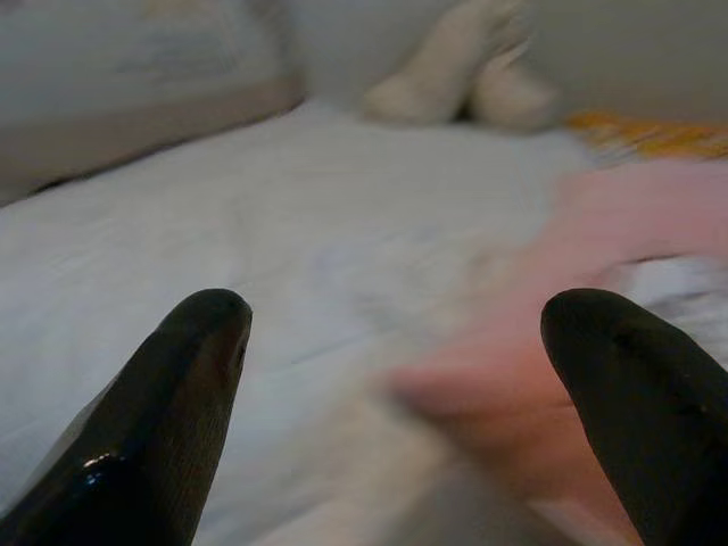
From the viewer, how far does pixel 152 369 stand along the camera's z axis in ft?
0.223

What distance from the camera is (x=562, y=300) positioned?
3.84 inches

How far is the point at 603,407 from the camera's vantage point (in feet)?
0.273

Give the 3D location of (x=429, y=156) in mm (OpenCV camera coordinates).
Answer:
(128, -217, 887)

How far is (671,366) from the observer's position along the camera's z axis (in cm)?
6.8

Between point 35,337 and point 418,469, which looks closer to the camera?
point 418,469

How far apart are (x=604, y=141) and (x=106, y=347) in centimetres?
108.4

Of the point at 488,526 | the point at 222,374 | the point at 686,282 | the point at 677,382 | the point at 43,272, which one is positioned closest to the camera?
the point at 677,382

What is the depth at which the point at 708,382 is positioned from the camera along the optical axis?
0.065 metres

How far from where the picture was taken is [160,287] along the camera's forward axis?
42.1cm

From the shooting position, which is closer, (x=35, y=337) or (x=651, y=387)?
(x=651, y=387)

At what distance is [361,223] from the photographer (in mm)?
563

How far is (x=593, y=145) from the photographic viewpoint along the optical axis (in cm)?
101.5

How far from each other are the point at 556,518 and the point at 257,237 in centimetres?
41.6

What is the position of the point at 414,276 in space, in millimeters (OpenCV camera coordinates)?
(50, 8, 447)

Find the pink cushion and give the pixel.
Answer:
(602, 284)

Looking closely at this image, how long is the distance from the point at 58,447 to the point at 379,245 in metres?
0.459

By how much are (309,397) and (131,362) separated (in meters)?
0.257
